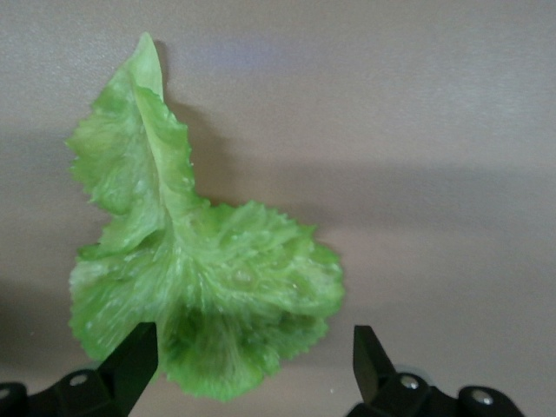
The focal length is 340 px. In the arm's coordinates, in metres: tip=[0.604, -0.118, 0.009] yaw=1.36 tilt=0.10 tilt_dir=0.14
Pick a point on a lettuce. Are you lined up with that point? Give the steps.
Lettuce: pixel (236, 284)
Spot straight below the gripper: (258, 328)
Gap right in the image ≈ -0.009 m
Gap up in the image ≈ 0.025 m
Image right, in the arm's axes = (cos(yaw), sin(yaw)) = (cos(1.36), sin(1.36)) = (0.209, 0.978)
Image up, in the arm's axes = (-sin(yaw), cos(yaw)) = (-0.978, 0.209)
Move = gap right * image right + gap up * image up = -0.009 * (0.209, 0.978) + 0.025 * (-0.978, 0.209) = (-0.026, -0.004) m
Goal = tip + move = (0.604, -0.118) + (-0.026, -0.004) = (0.578, -0.122) m
Distance to move = sqrt((-0.026)^2 + (-0.004)^2) = 0.026 m
Lined up (within 0.02 m)? 0.026 >= 0.02, so no
